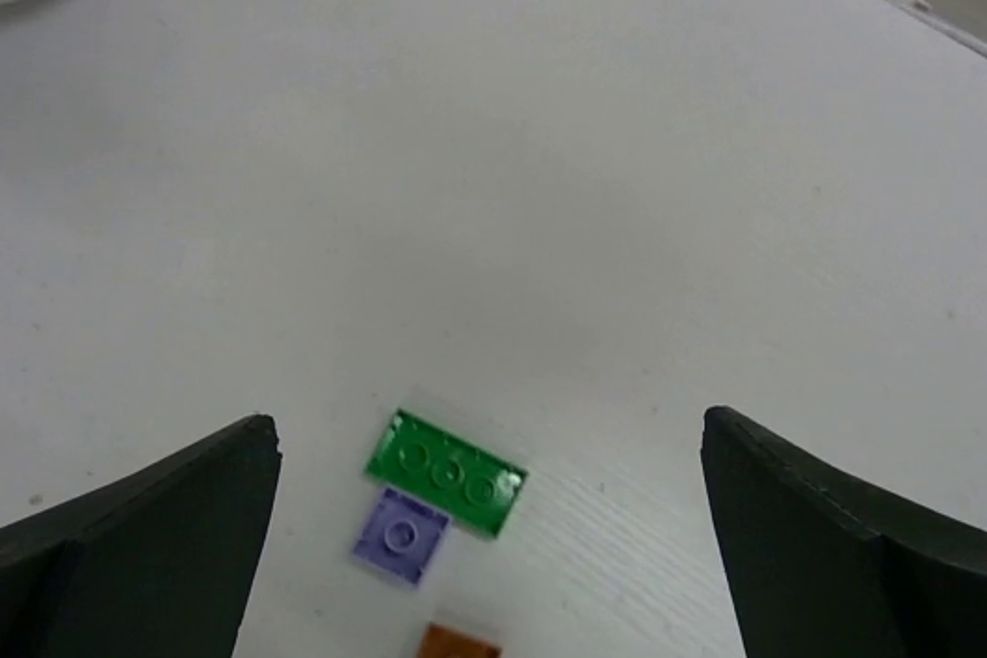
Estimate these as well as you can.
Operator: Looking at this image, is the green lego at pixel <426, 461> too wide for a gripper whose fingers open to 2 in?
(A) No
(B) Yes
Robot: (A)
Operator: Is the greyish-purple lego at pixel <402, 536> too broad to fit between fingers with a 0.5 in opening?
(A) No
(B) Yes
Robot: (B)
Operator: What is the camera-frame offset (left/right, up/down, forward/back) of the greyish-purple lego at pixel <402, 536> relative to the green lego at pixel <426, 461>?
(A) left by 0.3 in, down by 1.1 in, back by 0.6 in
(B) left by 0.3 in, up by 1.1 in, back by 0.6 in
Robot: (A)
